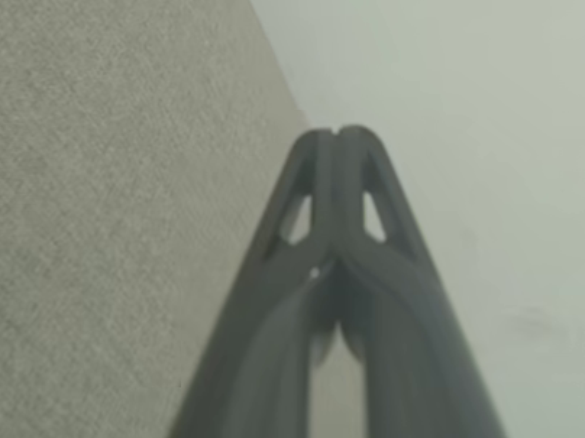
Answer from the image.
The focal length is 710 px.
hey which is further back, the spot at pixel column 173, row 253 or the spot at pixel column 13, row 191

spot at pixel column 173, row 253

Please report the distance between the lens and the spot at pixel column 149, row 324. Report lengths in mm. Number only.

270

is the spot at pixel column 414, row 90 further away than 2000 millimeters from cam
True or false?

False

Does the gap between the lens and the spot at pixel column 158, row 375 exceed 120 millimeters? True or false?

True

Is the spot at pixel column 13, row 29 more in the foreground than the spot at pixel column 193, row 179? True or false?

True

What is the Euclidean distance between the spot at pixel column 414, row 90 and the spot at pixel column 173, row 253? Report lengths in mm. Number only.

451

